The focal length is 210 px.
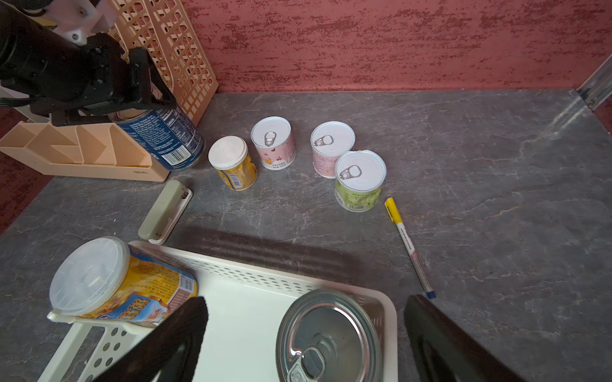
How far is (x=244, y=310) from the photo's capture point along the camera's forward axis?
0.298 meters

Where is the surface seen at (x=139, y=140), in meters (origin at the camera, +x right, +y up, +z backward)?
(-0.246, 0.066, -0.325)

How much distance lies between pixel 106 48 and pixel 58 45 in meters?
0.037

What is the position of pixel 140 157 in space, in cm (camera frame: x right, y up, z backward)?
(-35.6, 6.1, -47.2)

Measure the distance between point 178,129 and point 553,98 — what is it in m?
0.711

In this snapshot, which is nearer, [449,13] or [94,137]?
[449,13]

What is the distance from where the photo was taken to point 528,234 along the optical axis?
0.305 metres

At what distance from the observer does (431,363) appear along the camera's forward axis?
80 mm

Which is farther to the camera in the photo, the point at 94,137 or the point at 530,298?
the point at 94,137

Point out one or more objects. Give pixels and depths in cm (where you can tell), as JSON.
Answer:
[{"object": "metal-topped can", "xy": [327, 337], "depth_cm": 18.1}, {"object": "basket", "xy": [252, 264]}]

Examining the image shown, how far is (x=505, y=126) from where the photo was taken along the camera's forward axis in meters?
0.409

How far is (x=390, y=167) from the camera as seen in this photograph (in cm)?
39.4

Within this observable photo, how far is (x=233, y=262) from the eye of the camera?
9.88 inches

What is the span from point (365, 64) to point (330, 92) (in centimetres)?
9.7

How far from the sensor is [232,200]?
15.76 inches

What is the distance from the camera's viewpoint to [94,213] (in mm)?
426

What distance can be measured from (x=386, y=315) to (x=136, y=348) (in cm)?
20.4

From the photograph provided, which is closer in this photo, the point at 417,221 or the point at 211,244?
the point at 417,221
